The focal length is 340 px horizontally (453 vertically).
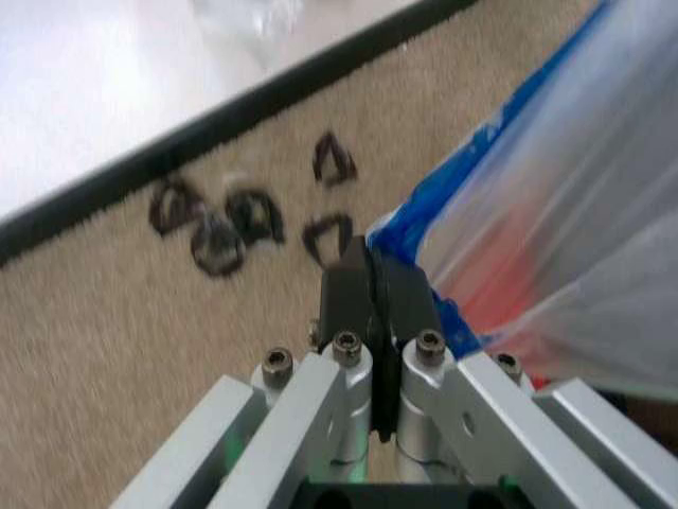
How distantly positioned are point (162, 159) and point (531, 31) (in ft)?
1.861

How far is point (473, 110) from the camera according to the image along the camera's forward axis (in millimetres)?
507

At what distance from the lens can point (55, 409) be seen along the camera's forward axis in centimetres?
36.9

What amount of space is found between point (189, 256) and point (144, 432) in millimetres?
154

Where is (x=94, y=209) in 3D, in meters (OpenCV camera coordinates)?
(-0.291, -0.040, 0.411)

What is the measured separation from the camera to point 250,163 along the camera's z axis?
452 millimetres

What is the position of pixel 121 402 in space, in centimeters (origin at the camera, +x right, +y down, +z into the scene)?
(-23.8, 12.3, 37.7)

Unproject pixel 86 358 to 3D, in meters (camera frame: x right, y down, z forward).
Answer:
(-0.281, 0.088, 0.383)

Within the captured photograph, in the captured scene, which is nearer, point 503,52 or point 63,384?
point 63,384

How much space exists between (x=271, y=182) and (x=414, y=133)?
207 millimetres

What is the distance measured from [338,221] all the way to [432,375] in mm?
366

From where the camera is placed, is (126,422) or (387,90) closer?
(126,422)

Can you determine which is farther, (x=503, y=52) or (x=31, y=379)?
(x=503, y=52)

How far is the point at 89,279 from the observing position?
0.402 meters

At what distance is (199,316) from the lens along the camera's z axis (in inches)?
15.99

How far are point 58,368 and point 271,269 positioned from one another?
0.246 meters

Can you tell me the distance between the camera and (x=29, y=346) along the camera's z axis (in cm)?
38.0

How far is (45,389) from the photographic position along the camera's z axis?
372mm

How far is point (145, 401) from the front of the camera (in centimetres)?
38.0

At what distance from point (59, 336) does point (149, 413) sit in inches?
4.84

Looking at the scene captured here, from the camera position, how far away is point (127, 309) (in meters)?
0.399
